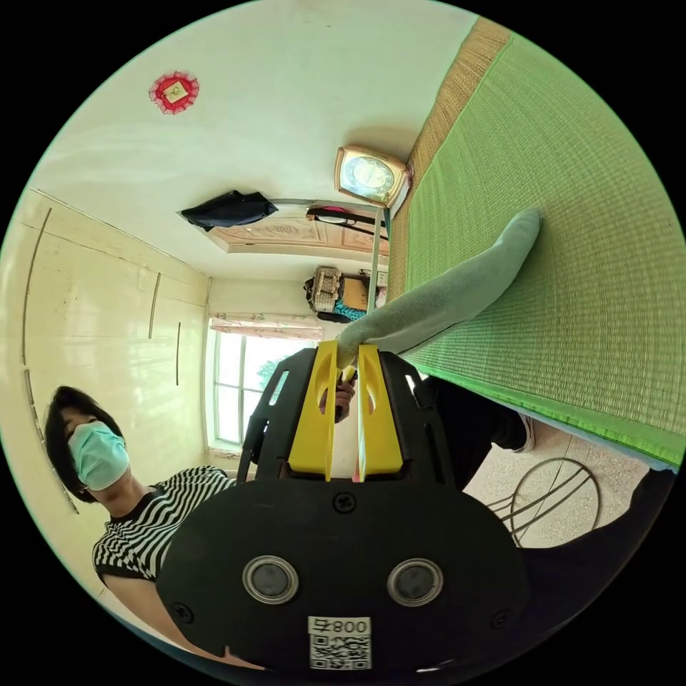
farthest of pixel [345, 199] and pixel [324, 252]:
Pixel [324, 252]
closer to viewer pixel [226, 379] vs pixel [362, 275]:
Pixel [362, 275]
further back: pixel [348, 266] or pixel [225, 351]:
Pixel [225, 351]
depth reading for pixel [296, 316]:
282 centimetres
